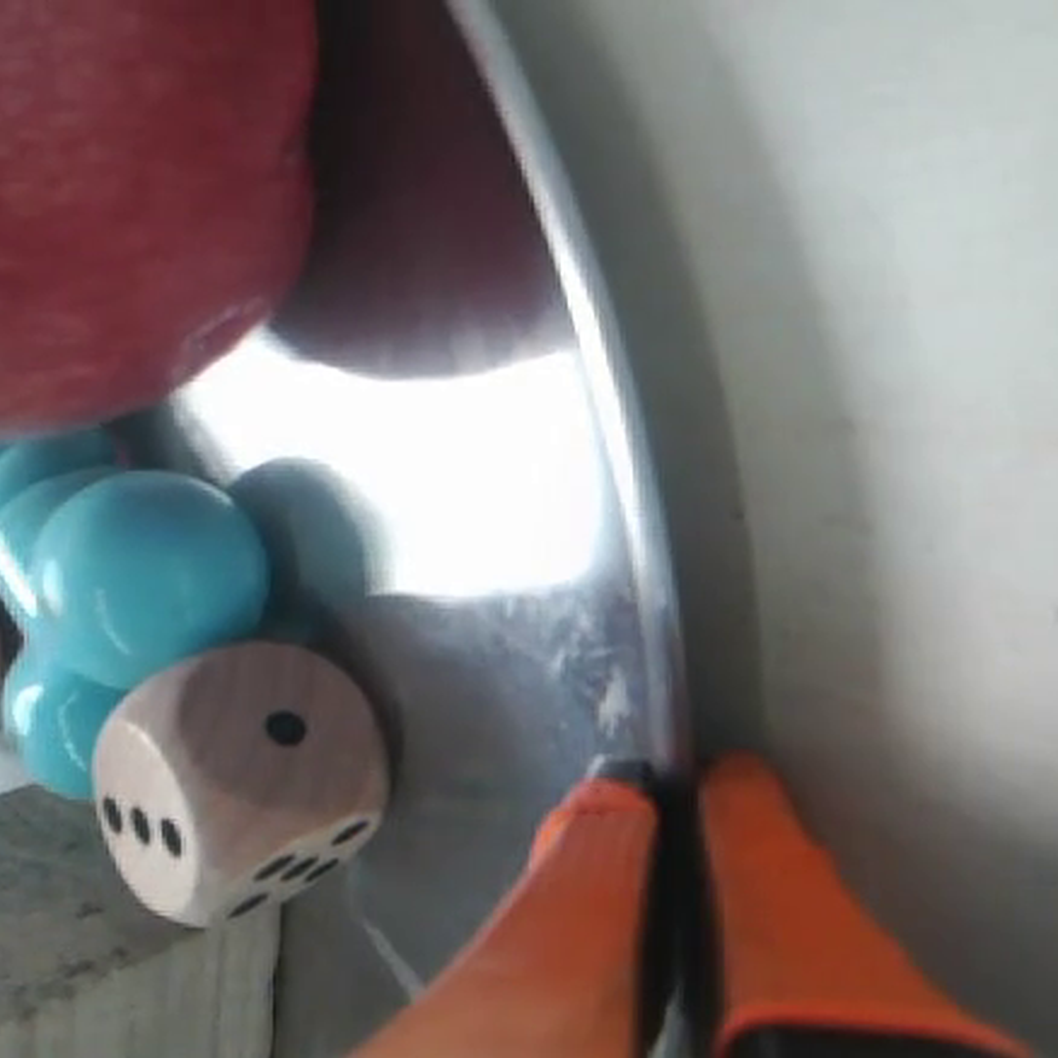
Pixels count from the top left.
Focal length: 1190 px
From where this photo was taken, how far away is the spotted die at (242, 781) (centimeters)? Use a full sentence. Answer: The distance between the lens and the spotted die at (242, 781) is 14.5 cm.
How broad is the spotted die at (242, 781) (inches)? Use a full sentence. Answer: The true width of the spotted die at (242, 781) is 1.4 in.
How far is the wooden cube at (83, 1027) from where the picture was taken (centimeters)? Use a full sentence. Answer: The range from the camera to the wooden cube at (83, 1027) is 15.7 cm.
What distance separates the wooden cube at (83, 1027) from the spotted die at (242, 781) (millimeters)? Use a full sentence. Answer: Going straight from the wooden cube at (83, 1027) to the spotted die at (242, 781) covers 45 mm.
